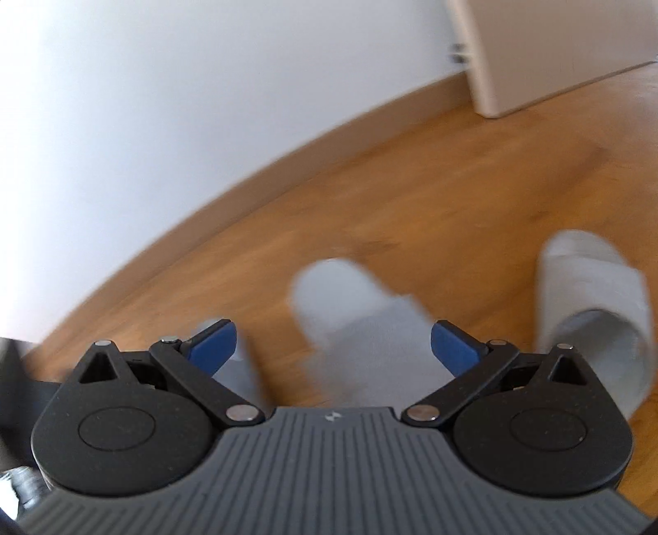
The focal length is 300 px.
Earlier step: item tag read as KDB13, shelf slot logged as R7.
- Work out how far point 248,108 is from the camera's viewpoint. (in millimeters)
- ~487 mm
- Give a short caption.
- Gripper above slippers on floor
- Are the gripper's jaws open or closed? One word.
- Open
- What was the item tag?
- KDB13
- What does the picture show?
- A black and grey gripper with blue-padded fingers is held above pale slippers on a wood-look floor beside a white wall.
